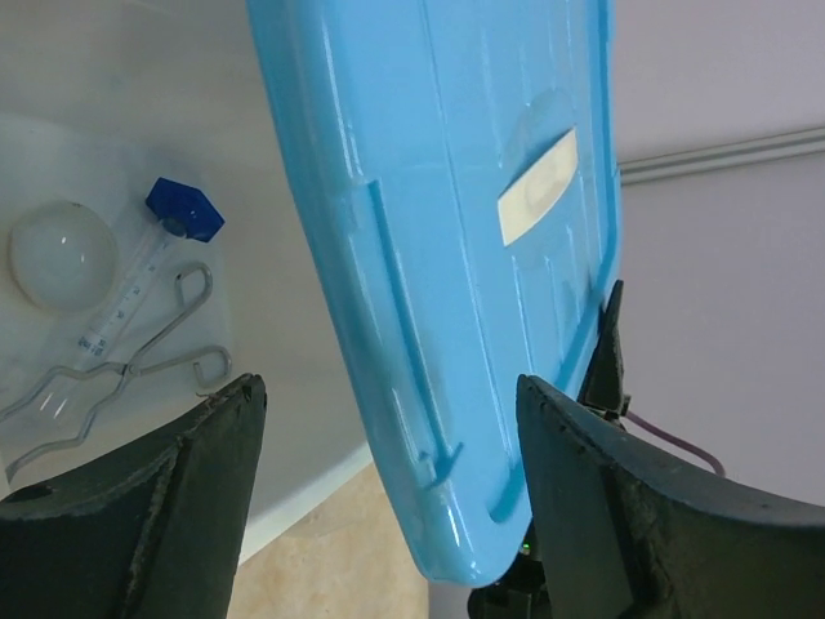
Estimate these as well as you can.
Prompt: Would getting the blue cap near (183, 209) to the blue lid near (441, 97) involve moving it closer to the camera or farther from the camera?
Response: closer

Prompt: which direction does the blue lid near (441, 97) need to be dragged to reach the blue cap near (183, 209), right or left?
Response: left

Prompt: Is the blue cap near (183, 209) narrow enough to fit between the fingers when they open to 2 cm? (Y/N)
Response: N

